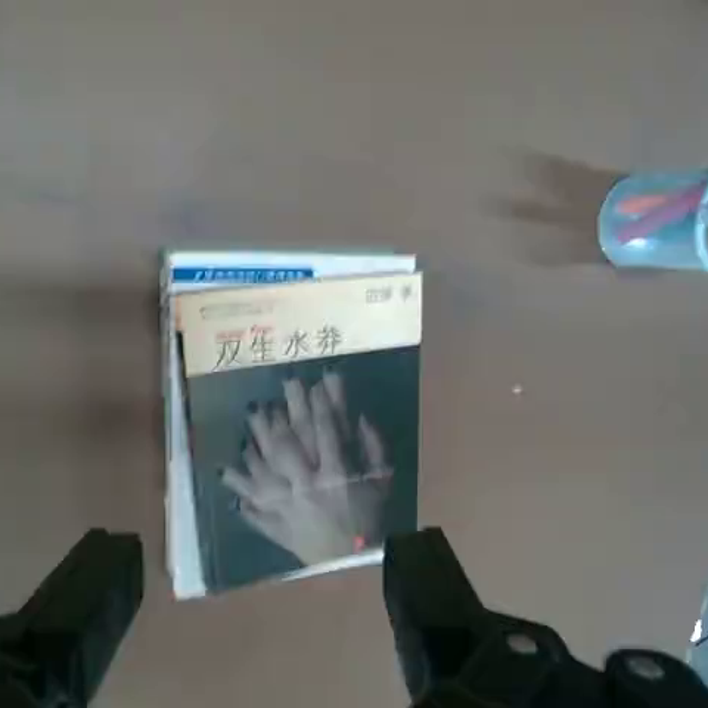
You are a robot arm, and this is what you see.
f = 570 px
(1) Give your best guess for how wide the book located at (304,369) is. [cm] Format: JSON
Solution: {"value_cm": 16.5}
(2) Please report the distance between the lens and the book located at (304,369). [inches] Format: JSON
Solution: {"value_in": 14.7}
